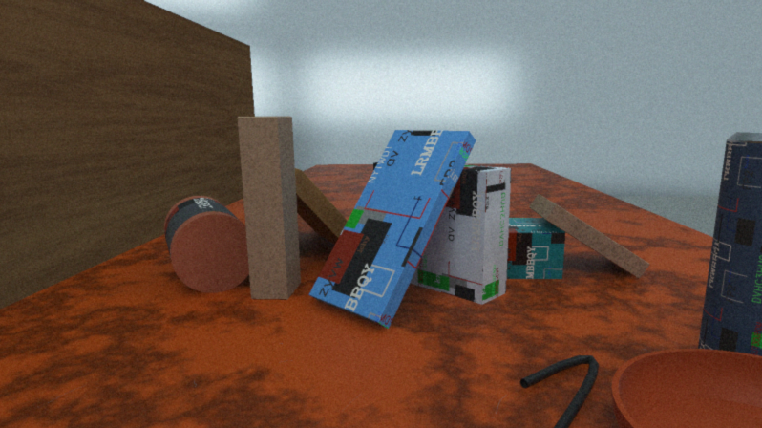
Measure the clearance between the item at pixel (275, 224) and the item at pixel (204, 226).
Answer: 0.5 centimetres
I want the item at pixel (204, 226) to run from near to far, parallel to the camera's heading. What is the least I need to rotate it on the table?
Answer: 26 degrees
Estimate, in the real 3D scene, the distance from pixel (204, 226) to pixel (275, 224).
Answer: 6.4 centimetres
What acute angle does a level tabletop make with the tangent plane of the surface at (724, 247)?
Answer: 90 degrees
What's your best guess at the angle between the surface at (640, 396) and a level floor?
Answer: 54 degrees
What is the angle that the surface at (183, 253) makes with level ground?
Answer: 90 degrees
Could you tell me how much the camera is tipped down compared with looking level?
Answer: 11 degrees
